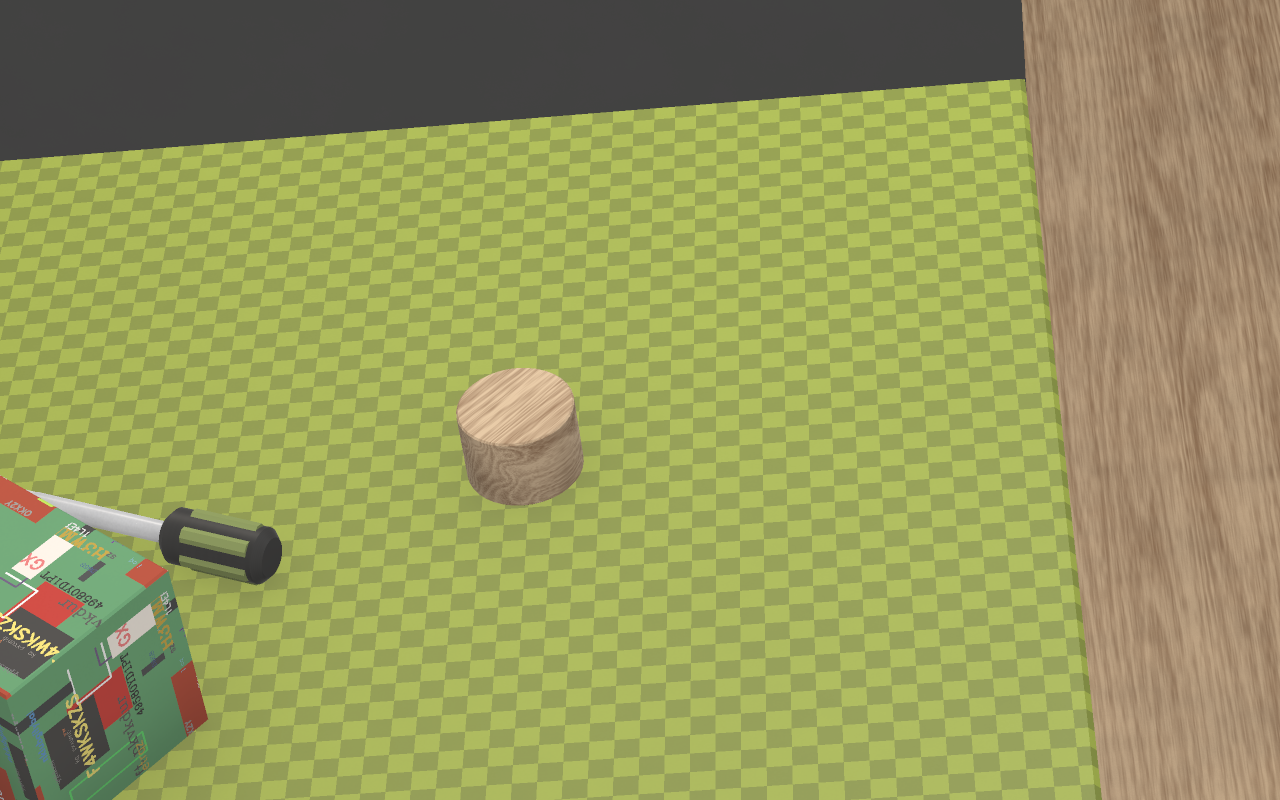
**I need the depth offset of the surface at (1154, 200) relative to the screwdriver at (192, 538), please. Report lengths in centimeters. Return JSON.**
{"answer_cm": 145}

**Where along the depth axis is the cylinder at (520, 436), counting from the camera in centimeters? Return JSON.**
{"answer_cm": 125}

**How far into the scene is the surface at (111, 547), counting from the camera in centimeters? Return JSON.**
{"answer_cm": 117}

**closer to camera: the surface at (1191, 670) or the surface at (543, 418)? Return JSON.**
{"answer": "surface at (543, 418)"}

